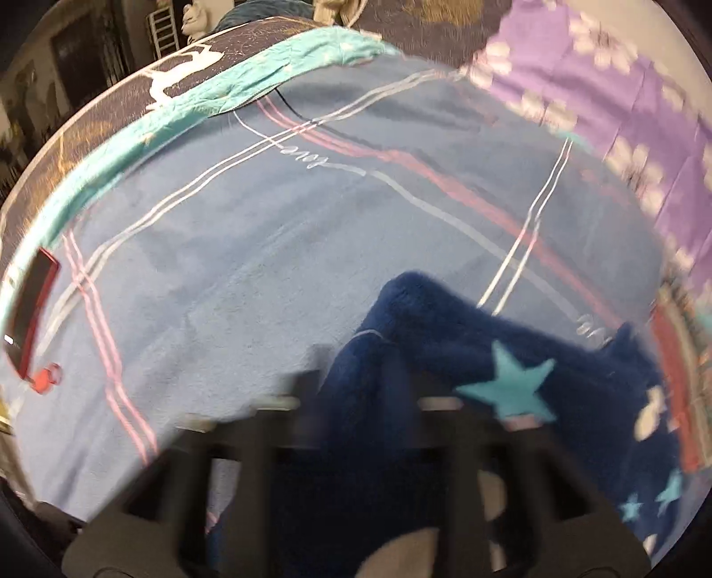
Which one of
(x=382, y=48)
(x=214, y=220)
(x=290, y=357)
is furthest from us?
(x=382, y=48)

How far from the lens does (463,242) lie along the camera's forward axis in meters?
0.20

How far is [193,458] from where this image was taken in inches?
1.97

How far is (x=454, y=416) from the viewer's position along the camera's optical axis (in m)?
0.07

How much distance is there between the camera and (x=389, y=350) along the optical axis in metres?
0.12

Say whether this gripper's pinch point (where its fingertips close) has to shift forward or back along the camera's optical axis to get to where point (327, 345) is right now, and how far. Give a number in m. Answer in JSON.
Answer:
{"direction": "forward", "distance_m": 0.031}

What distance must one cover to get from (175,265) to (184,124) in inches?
9.45

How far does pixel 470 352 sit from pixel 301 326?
100 millimetres

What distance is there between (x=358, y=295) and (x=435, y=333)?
6.2 centimetres

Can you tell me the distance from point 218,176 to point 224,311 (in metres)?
0.18

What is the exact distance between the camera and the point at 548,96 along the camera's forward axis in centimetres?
48.7

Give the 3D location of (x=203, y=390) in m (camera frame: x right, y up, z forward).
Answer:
(-0.095, -0.067, 0.142)

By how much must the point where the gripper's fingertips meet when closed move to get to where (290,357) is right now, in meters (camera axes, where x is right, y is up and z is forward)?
(-0.040, -0.008, 0.027)

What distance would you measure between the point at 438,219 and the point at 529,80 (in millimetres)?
732

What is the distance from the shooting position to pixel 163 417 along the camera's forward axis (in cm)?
12.9

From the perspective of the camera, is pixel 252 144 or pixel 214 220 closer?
pixel 214 220

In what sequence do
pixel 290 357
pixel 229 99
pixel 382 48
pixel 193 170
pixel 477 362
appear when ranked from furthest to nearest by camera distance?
pixel 382 48
pixel 229 99
pixel 193 170
pixel 290 357
pixel 477 362

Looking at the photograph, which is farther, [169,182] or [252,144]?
[252,144]

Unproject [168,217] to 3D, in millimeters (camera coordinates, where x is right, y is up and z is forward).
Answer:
(-190, 67, 225)

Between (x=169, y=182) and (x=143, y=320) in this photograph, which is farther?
(x=169, y=182)

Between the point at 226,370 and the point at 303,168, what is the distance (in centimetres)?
21.7

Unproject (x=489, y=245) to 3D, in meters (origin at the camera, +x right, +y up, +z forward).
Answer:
(0.110, 0.031, 0.206)

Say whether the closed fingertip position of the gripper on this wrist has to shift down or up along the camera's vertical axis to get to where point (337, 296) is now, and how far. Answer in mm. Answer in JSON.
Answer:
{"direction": "up", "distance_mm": 28}

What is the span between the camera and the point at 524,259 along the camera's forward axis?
0.20 m

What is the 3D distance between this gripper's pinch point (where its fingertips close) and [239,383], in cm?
7.7

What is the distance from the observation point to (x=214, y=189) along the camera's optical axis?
0.25 m

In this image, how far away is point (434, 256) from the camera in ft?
0.64
